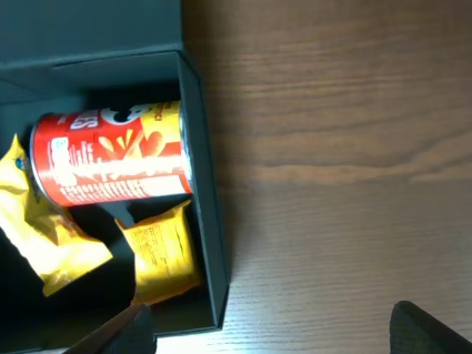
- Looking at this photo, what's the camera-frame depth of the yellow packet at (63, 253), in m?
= 0.268
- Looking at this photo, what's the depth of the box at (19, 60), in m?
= 0.215
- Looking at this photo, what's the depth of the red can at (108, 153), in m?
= 0.231
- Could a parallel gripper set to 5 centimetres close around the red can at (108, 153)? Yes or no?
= No
